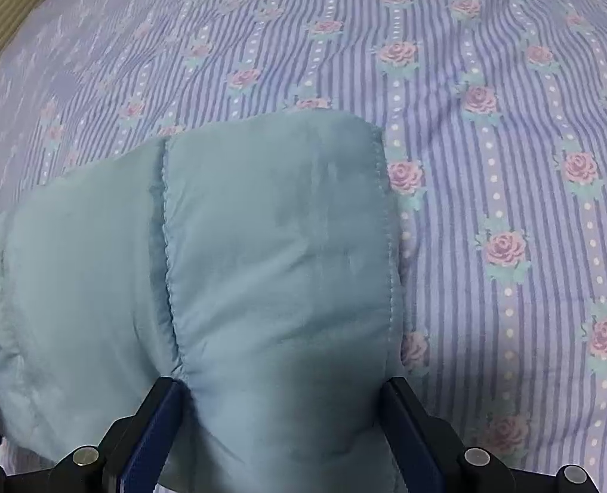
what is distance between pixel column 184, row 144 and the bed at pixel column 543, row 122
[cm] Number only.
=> 17.9
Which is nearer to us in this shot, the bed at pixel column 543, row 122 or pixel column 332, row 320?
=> pixel column 332, row 320
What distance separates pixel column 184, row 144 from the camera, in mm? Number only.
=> 138
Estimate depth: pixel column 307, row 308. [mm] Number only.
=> 114
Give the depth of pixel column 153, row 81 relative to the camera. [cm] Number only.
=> 26.7
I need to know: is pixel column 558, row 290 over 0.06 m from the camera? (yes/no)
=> Yes
